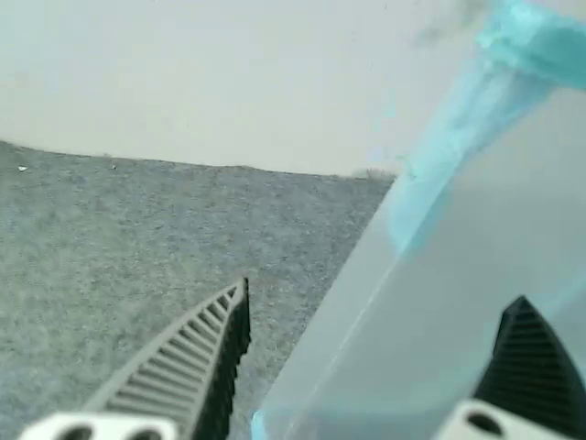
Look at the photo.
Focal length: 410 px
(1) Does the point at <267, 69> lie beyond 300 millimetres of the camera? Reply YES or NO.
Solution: YES.
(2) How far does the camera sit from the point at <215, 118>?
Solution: Approximately 474 millimetres.
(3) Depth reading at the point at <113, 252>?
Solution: Approximately 335 millimetres.
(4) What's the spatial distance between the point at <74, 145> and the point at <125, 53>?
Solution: Approximately 131 millimetres.
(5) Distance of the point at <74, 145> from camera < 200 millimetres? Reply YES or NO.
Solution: NO.
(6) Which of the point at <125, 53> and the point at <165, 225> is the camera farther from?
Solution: The point at <125, 53>.
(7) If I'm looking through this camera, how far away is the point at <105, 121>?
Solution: Approximately 494 millimetres.
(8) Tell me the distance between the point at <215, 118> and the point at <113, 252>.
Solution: Approximately 208 millimetres.
